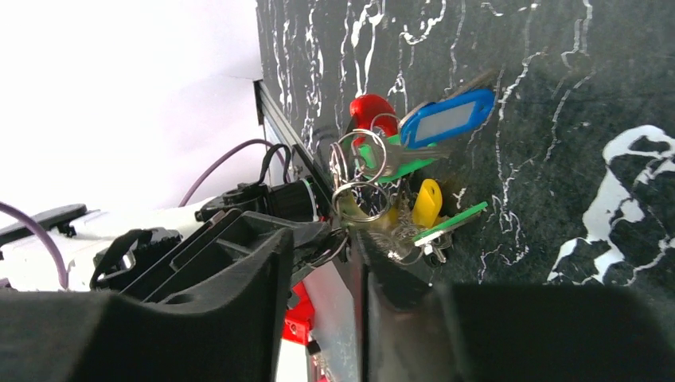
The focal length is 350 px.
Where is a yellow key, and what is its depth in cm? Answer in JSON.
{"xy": [430, 198], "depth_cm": 22.2}
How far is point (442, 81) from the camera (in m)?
0.200
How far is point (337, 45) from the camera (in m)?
0.316
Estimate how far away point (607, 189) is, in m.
0.131
